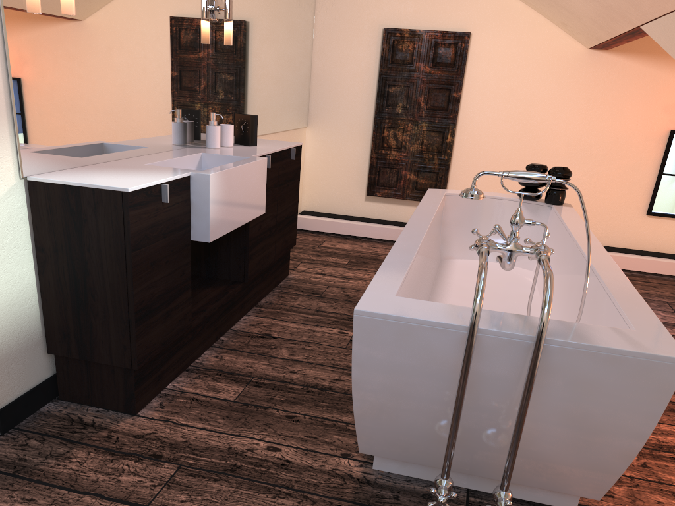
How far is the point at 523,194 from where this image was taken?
1.58 meters

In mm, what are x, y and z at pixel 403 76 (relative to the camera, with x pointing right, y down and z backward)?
(512, -1549, -4515)

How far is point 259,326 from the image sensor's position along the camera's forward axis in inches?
118

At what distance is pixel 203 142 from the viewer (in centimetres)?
306

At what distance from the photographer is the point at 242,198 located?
2.52m

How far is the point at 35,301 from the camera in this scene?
2033mm

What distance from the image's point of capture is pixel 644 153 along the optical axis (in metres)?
4.34

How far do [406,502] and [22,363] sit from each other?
138 cm

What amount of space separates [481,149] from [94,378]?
3473mm

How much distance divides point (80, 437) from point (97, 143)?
108cm

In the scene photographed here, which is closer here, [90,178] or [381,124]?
[90,178]

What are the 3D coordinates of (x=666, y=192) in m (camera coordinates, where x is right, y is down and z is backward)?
(2.47, -0.63, -4.38)

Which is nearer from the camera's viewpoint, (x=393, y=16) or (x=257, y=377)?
(x=257, y=377)

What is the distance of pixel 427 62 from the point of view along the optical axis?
4448 millimetres

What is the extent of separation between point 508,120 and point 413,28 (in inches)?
39.7

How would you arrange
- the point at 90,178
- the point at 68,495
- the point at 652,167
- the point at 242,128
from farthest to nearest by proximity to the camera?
the point at 652,167 → the point at 242,128 → the point at 90,178 → the point at 68,495

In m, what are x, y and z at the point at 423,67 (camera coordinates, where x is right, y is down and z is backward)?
(0.66, -1.60, -4.47)

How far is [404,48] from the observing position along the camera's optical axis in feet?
14.6

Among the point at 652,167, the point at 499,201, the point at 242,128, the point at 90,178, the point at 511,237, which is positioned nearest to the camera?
the point at 511,237

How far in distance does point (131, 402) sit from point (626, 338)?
1.65 metres

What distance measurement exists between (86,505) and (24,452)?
365 mm

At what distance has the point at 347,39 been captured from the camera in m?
4.60

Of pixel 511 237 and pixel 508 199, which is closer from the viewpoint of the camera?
pixel 511 237
